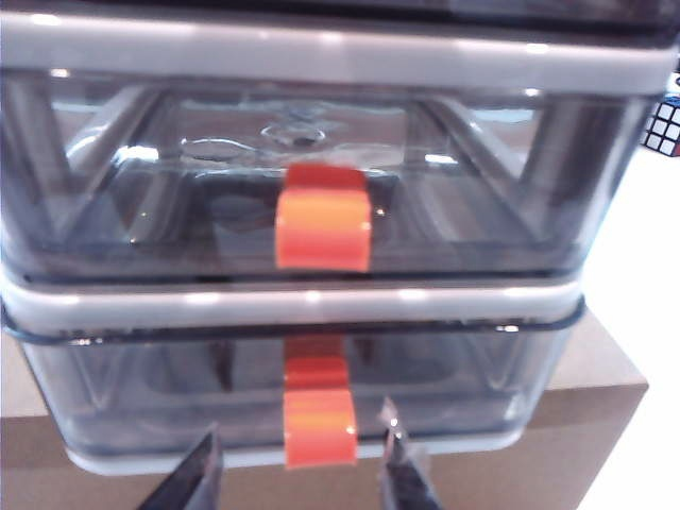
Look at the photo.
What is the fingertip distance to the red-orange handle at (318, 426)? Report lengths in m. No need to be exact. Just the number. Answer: 0.02
